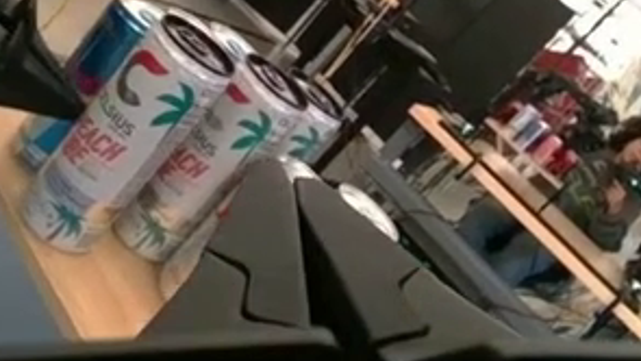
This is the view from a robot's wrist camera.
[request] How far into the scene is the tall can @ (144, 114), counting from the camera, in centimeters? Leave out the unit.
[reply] 40.6
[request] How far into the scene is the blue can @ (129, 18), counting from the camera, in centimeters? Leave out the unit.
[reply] 46.1
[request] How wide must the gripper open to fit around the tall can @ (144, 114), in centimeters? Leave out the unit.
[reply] 5.4
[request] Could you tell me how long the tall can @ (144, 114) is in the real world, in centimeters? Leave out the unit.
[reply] 16.3
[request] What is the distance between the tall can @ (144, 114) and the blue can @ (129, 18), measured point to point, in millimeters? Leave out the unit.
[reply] 84
